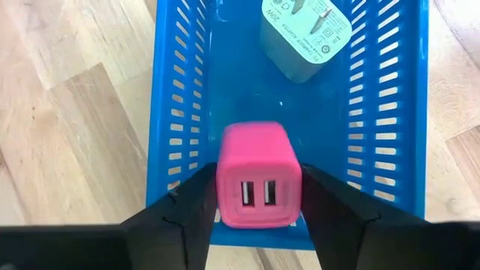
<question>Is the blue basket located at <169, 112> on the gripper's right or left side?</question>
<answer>Left.</answer>
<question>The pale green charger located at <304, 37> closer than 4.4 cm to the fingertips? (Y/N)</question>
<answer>N.</answer>
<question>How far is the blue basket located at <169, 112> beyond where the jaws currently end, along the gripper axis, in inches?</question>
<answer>0.4 in.</answer>
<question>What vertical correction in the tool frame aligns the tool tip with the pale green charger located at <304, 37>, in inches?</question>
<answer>2.3 in up.</answer>
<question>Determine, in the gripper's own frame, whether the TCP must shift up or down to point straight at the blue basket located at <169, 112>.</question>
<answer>Up.</answer>
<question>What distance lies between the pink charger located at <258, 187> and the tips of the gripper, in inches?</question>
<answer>0.8 in.</answer>
